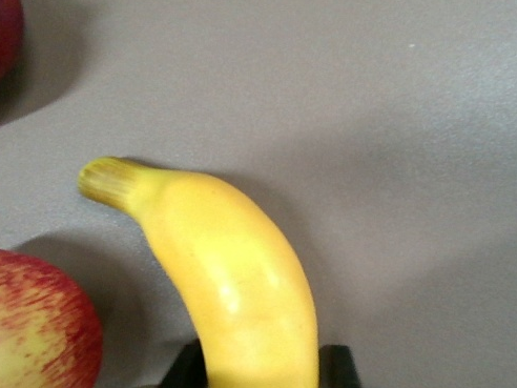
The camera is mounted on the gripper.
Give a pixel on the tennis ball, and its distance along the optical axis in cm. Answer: I don't see the tennis ball anywhere in the frame.
